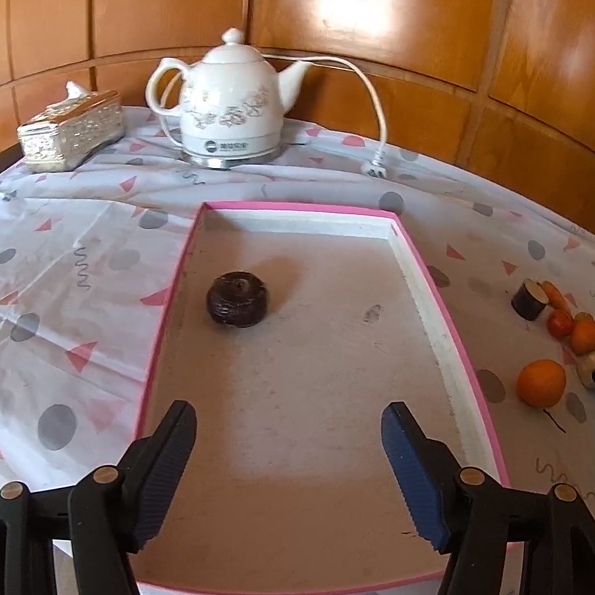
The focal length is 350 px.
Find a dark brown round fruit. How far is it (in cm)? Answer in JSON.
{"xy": [238, 294], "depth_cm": 22.9}
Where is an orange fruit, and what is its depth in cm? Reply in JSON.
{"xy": [540, 380], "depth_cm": 19.6}
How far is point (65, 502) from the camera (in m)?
0.06
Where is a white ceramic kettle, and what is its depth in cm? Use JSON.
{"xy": [232, 102], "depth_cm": 37.5}
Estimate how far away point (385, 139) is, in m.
0.40
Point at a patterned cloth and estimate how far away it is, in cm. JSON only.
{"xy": [21, 302], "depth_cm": 24.0}
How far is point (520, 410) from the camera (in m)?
0.21
